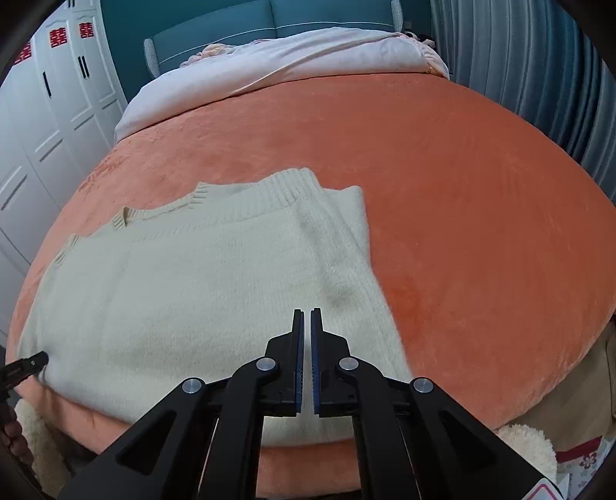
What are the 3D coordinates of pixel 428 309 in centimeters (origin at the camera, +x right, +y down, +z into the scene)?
(9.4, 3.9, 17.1)

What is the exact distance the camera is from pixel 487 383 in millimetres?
126

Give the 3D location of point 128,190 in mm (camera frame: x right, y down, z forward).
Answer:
(-376, -144, 379)

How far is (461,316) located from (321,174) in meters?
0.232

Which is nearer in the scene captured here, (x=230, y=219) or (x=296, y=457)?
(x=296, y=457)

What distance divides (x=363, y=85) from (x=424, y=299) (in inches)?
31.20

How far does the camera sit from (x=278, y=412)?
6.6 centimetres

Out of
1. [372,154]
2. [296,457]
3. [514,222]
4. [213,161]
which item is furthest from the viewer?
[213,161]

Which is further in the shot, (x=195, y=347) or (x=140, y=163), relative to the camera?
(x=140, y=163)

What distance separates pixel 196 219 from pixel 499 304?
1.005ft

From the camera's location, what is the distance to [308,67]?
29.89 inches

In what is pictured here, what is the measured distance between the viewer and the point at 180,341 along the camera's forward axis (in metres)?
0.140

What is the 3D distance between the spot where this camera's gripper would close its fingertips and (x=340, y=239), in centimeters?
7.2

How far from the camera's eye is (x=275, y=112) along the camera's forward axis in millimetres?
503

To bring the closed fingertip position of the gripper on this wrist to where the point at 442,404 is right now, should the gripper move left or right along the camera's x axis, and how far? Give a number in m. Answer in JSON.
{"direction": "right", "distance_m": 0.040}

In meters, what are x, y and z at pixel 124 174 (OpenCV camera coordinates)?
(-0.476, -0.220, 0.450)

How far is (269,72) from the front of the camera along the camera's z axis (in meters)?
0.732

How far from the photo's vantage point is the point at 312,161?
0.320 metres

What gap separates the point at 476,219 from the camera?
226 millimetres

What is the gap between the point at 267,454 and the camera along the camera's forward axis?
4.63 inches

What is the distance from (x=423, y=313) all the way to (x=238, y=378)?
0.495ft

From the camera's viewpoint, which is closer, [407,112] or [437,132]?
[437,132]

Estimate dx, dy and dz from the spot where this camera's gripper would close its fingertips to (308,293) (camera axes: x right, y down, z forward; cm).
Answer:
(-0.2, -1.5, 2.3)

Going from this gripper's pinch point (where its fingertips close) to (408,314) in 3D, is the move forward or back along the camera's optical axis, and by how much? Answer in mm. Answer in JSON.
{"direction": "forward", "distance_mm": 42}

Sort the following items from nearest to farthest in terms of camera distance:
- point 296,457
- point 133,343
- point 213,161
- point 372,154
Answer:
1. point 296,457
2. point 133,343
3. point 372,154
4. point 213,161

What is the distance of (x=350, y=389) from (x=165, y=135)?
82.2 centimetres

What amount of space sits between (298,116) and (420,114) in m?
0.284
